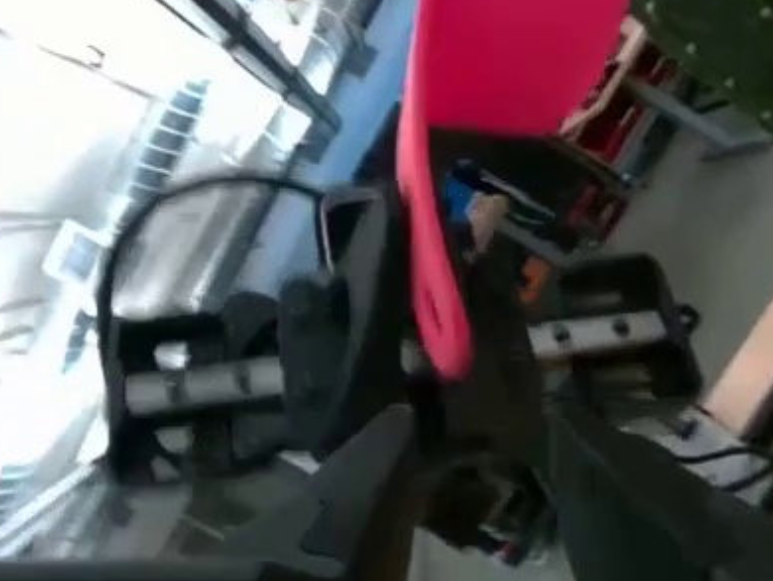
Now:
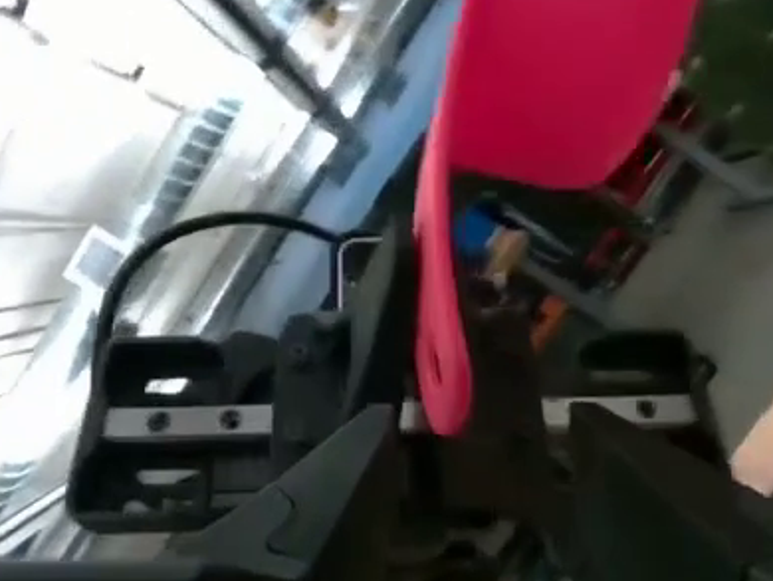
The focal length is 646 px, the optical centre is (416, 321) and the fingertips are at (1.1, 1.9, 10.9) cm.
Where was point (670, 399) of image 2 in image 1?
[642, 316]
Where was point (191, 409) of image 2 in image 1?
[203, 379]
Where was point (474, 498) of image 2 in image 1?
[474, 426]
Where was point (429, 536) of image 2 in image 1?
[438, 463]
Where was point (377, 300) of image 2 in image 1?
[372, 257]
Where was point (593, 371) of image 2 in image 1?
[571, 295]
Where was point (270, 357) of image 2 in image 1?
[271, 316]
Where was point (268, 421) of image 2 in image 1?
[279, 382]
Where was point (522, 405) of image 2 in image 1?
[510, 334]
